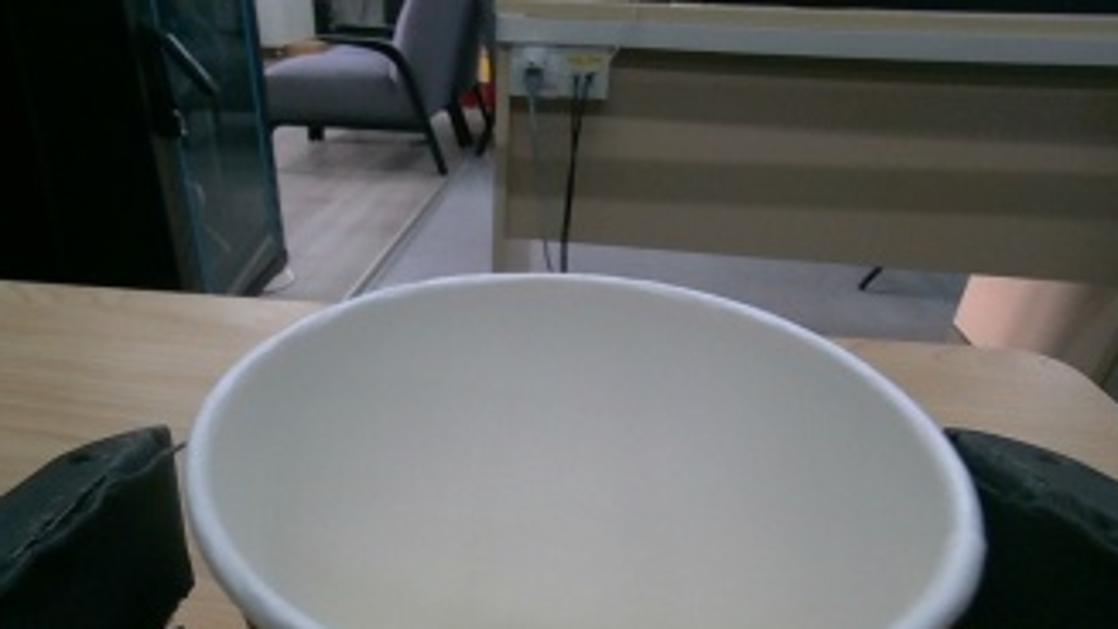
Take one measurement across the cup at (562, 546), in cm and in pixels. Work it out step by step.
Physical size: about 6.6 cm
Opposite edges: (200, 546), (982, 546)
Size in the image = 982 - 200 = 782 px
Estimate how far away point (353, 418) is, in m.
0.115
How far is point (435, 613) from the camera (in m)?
0.112
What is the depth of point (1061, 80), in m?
1.172
